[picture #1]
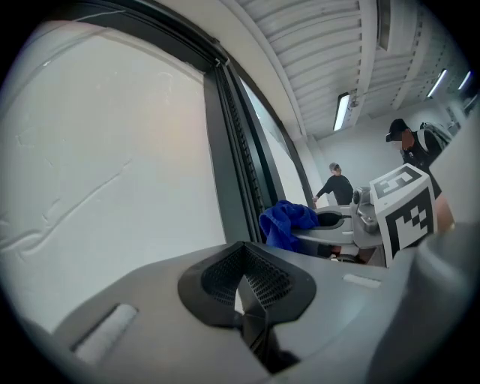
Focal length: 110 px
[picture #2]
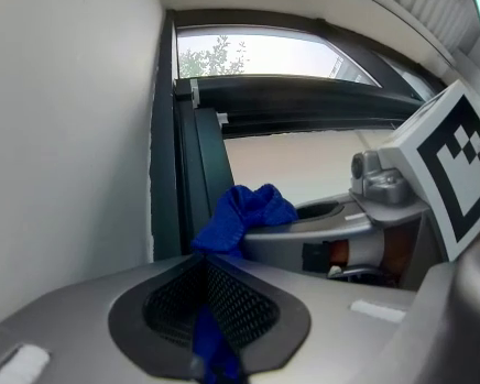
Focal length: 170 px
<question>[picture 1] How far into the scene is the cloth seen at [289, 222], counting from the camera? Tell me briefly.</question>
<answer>It's about 12.2 centimetres away.</answer>
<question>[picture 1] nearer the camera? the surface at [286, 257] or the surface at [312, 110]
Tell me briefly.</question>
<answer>The surface at [286, 257] sits closer.</answer>
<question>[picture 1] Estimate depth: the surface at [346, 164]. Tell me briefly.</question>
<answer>That's 234.1 centimetres.</answer>
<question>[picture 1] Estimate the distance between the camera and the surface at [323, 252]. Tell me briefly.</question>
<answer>I'd estimate 10.1 centimetres.</answer>
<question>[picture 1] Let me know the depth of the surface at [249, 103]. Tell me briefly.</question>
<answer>Estimated at 27.1 centimetres.</answer>
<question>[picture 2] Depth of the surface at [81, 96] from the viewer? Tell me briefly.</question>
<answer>6.3 centimetres, roughly.</answer>
